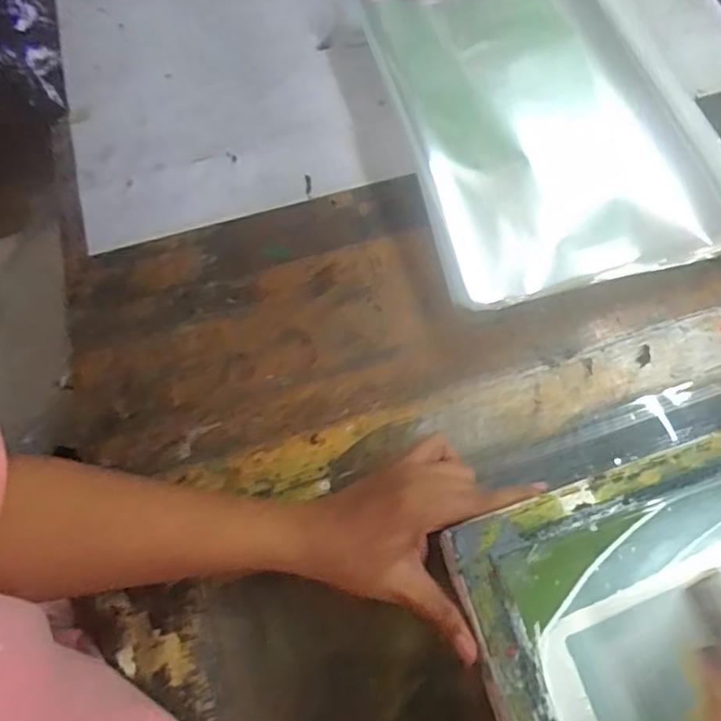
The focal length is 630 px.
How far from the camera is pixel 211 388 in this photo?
527 mm

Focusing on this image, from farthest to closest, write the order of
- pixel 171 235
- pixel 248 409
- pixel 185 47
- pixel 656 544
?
pixel 185 47 > pixel 171 235 > pixel 248 409 > pixel 656 544

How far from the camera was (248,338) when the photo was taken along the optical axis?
0.545 metres

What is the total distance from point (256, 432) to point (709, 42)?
2.074 ft

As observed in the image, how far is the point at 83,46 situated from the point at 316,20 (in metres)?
0.249

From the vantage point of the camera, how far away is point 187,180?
616 millimetres

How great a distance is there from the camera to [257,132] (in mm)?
626

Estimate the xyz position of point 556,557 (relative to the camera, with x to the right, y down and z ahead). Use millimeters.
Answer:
(133, 133, 411)

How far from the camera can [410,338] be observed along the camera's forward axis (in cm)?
52.6

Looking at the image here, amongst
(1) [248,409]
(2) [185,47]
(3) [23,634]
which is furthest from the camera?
(2) [185,47]

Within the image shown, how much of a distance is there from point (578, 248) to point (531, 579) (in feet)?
0.852

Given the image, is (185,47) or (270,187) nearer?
(270,187)

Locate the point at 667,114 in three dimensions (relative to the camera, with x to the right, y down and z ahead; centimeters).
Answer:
(28.5, -22.8, 55.0)

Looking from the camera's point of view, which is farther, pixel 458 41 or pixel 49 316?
pixel 49 316

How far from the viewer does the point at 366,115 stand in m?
0.623

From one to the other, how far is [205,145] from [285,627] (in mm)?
450

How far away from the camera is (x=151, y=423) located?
519 millimetres

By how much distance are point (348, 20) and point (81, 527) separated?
1.831 ft

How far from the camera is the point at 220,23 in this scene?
0.725 m

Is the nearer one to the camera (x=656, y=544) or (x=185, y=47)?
(x=656, y=544)

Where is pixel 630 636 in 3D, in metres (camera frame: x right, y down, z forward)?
(0.177, 0.180, 0.390)

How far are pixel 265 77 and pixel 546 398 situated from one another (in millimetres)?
434

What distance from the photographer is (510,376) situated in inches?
19.75
